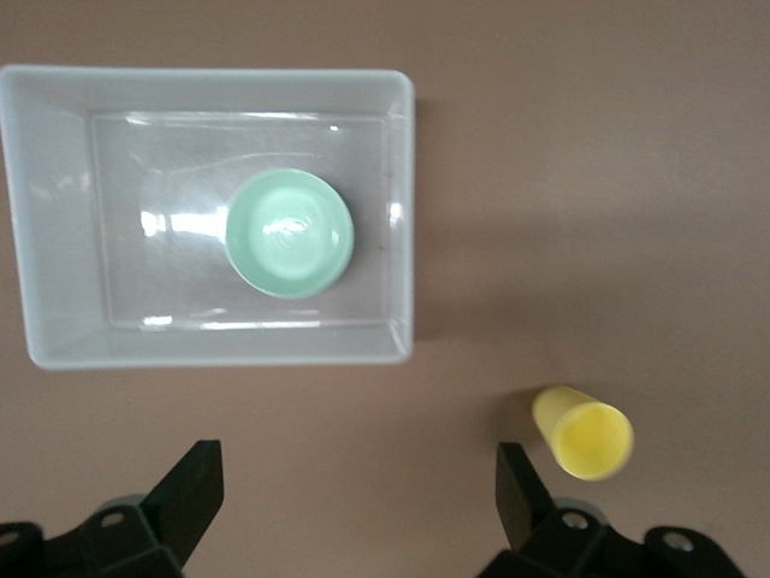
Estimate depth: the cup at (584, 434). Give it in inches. That's 19.9 in.
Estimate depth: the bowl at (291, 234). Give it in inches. That's 19.0 in.
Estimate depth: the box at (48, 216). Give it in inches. That's 16.0 in.
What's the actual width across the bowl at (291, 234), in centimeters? About 13.1 cm.
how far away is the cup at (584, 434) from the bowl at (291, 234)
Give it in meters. I get 0.380 m.
